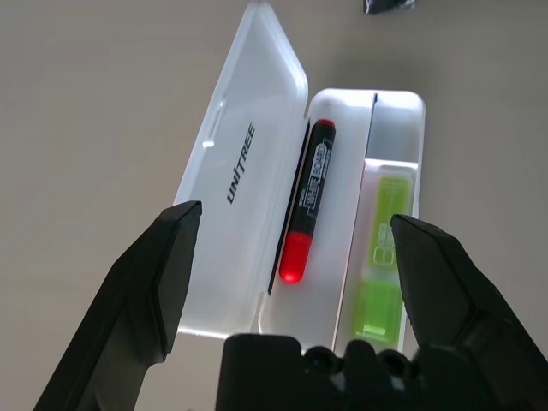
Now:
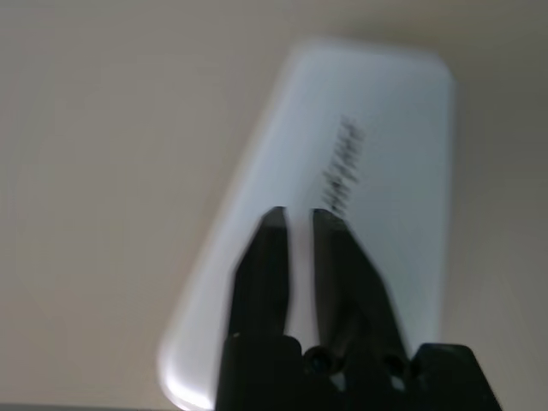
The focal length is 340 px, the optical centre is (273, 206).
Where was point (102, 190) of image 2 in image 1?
hidden
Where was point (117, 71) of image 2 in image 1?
[164, 122]
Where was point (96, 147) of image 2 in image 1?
[167, 193]
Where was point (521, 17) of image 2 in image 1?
[490, 18]
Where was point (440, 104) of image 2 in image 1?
[418, 124]
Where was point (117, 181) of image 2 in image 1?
hidden
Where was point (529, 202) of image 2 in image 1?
[486, 198]
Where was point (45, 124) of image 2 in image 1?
[125, 178]
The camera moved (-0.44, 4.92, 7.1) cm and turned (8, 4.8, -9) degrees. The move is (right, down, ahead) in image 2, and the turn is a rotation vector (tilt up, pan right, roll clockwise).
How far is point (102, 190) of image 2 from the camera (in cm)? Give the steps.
Same point in image 1: hidden, so can't triangulate
Estimated depth ≈ 19.0 cm
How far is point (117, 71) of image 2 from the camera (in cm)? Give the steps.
Same point in image 1: (164, 122)
Lens distortion: small
Without the rotation = (164, 122) rotated by (-8, -4.8, 9) degrees = (146, 151)
Parallax in y = 151 - 71 = 80 px
Pixels from centre = 151 - 206 = -55 px
Depth = (focal length * move down - pixels from centre * move ahead) / parallax = (340 * 4.92 - (-55) * 7.1) / 80 = (1672.8 - (-390.5)) / 80 = 2063.3 / 80 = 25.8 cm
